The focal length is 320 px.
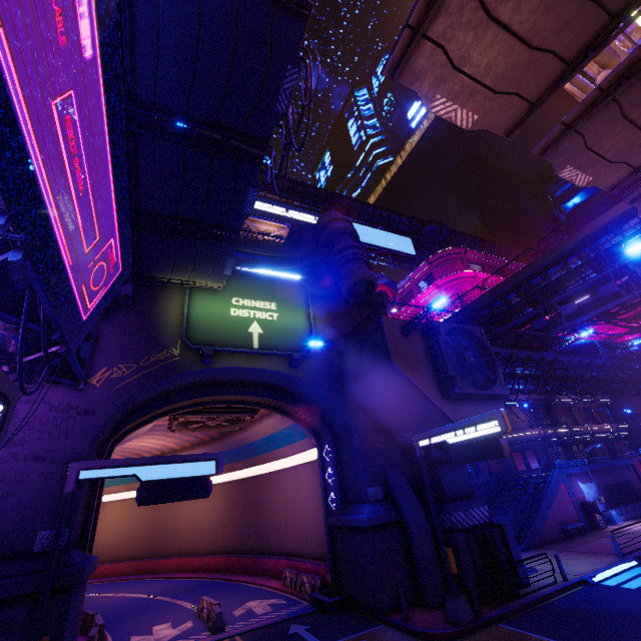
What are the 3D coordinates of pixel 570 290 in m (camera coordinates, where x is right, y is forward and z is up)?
(18.82, 24.14, 2.23)

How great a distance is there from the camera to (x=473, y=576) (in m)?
14.8

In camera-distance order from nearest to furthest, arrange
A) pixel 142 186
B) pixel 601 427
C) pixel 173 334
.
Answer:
pixel 142 186 < pixel 173 334 < pixel 601 427

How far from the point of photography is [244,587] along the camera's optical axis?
941 inches

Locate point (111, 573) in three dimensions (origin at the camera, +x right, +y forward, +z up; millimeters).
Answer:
(-23171, 35562, -28061)

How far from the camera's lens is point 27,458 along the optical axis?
1257cm

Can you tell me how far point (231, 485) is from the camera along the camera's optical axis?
109 feet

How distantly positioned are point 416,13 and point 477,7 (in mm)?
1147

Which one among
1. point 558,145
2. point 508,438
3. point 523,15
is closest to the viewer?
point 523,15

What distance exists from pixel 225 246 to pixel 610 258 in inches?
1008

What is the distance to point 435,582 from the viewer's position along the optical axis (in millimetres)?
15156

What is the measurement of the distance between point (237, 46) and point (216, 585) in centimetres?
3386

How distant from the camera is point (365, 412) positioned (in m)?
20.1

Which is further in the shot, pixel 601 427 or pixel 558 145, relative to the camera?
pixel 601 427

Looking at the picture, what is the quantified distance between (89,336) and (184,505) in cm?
2905

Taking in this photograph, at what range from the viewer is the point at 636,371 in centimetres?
3195

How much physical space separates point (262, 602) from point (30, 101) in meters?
25.5

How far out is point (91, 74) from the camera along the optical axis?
22.7 feet

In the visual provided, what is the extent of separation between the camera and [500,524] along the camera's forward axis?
16.9 metres

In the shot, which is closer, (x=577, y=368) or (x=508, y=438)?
(x=577, y=368)

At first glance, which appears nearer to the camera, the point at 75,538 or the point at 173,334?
the point at 75,538

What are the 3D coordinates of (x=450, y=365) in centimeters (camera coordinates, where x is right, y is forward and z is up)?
(666, 1645, -229)

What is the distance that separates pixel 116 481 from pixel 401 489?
3866 cm
